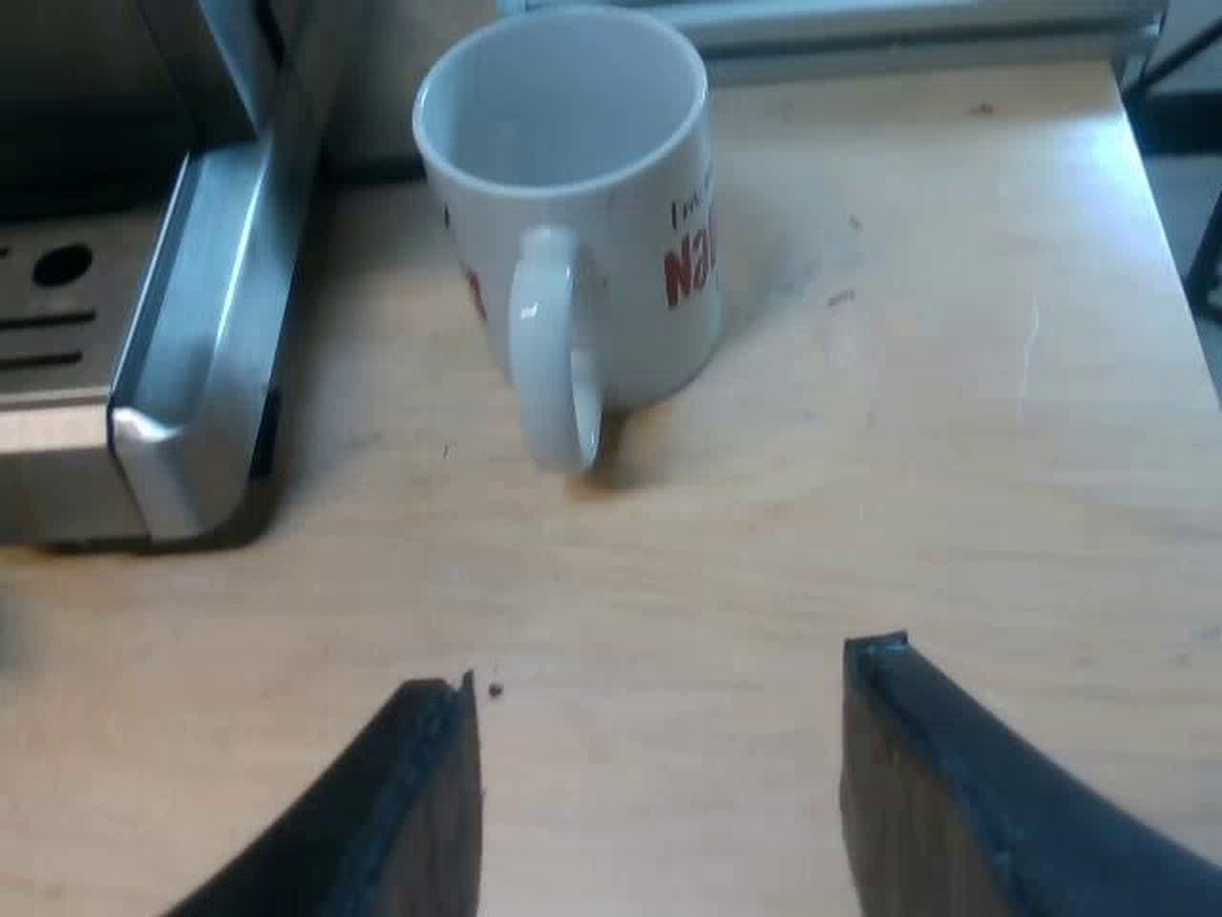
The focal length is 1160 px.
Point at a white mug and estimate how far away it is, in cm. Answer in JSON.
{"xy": [573, 211], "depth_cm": 29.8}
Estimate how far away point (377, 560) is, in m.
0.352
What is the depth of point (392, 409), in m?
0.385
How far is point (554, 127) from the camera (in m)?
0.360
